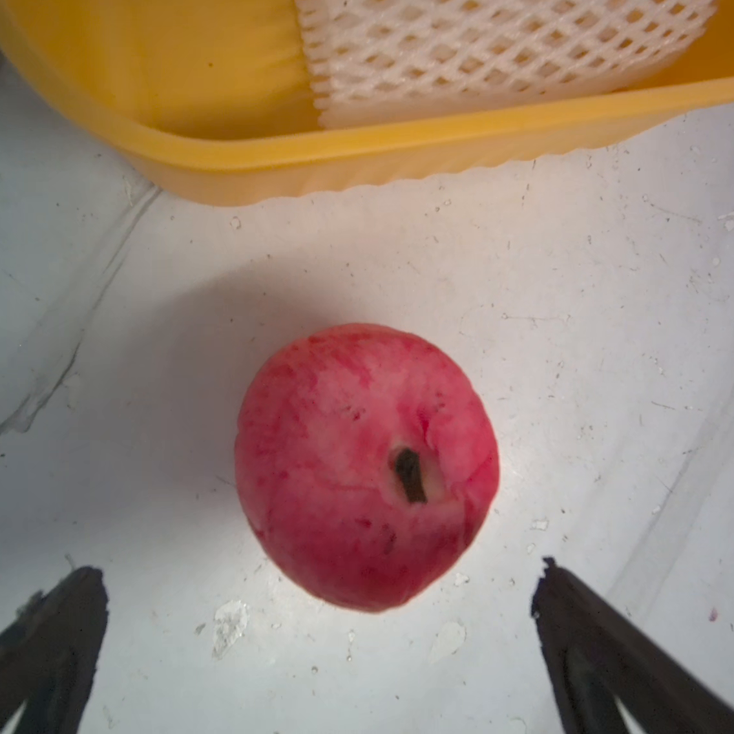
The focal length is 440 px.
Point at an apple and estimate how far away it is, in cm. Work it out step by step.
Pixel: (366, 444)
Endpoints: (260, 541), (467, 378)
Apparent span = √((467 − 260)² + (541 − 378)²) = 263 px
Physical span ≈ 6.4 cm
Depth = focal length × physical span ÷ apparent span = 440 × 6.4 ÷ 263 = 10.7 cm
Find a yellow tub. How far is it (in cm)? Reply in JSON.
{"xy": [163, 52], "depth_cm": 15.0}
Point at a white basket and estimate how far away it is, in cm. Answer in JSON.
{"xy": [426, 41], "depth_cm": 12.8}
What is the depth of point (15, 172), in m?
0.144
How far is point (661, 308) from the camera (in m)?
0.192
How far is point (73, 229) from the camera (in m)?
0.147
